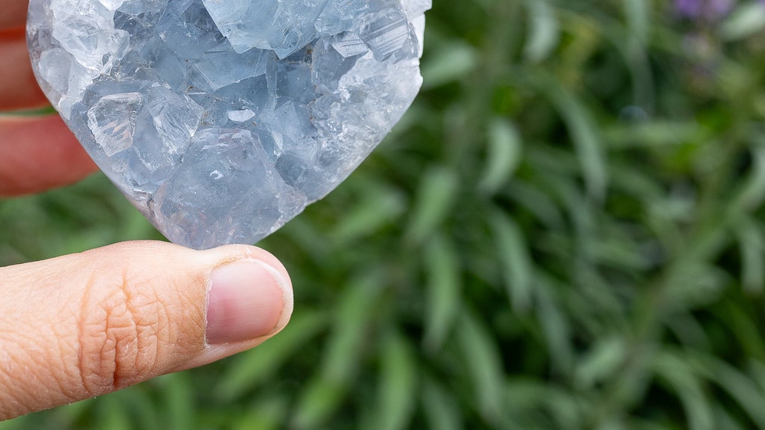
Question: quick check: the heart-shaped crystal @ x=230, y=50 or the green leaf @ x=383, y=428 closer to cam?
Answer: heart-shaped crystal

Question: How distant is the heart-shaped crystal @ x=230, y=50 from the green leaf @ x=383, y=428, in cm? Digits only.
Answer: 16.4

